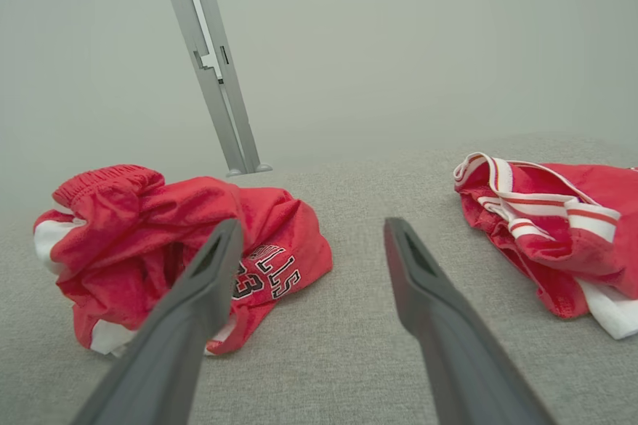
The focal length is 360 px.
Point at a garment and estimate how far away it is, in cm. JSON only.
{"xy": [120, 239], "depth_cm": 21.1}
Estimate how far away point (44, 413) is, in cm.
23.2
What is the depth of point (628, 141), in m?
0.773
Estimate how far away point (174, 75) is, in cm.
73.1
